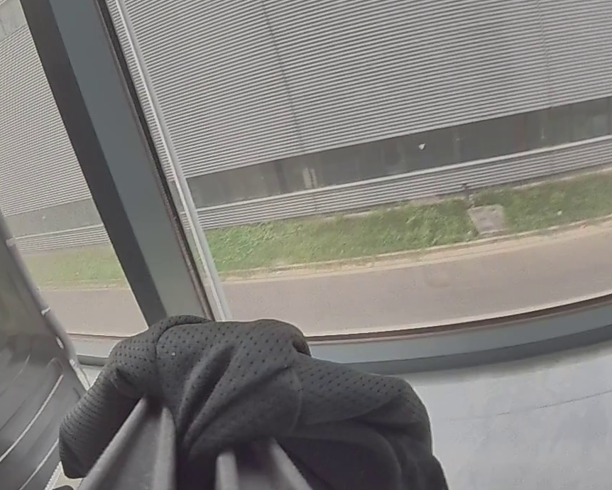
Could you estimate how far point (x=23, y=76) is from the camera? Tell me briefly.

The camera sees point (x=23, y=76) at a depth of 613 mm.

Could you estimate how far point (x=500, y=214) is from the camera? Tell me briefly.

The camera sees point (x=500, y=214) at a depth of 748 mm.

Could you estimate how far point (x=166, y=75) is from the camera? Tell me briefly.

The camera sees point (x=166, y=75) at a depth of 638 mm.

Could you estimate how far point (x=149, y=263) is from the camera? Tell me briefly.

The camera sees point (x=149, y=263) at a depth of 684 mm.

Could you estimate how far point (x=250, y=421) is from the camera? Tell me briefly.

The camera sees point (x=250, y=421) at a depth of 74 mm.

